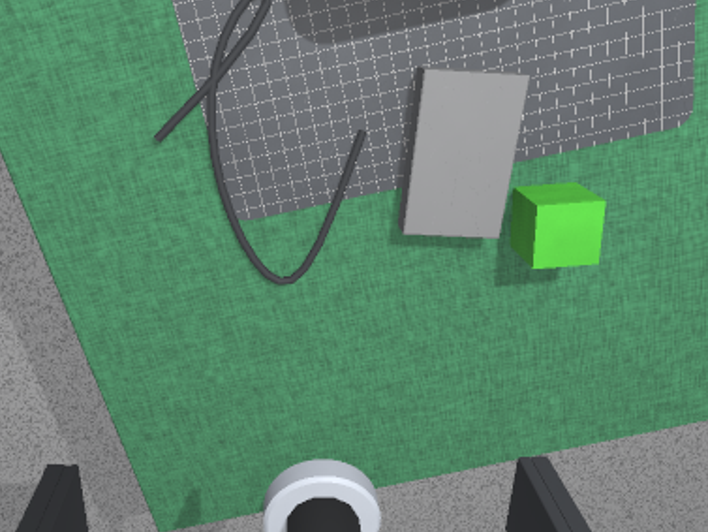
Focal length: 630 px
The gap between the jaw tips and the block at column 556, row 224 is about 30.5 cm.
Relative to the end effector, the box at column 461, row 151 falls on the right.
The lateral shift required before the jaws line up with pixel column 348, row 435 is 4.8 cm right.
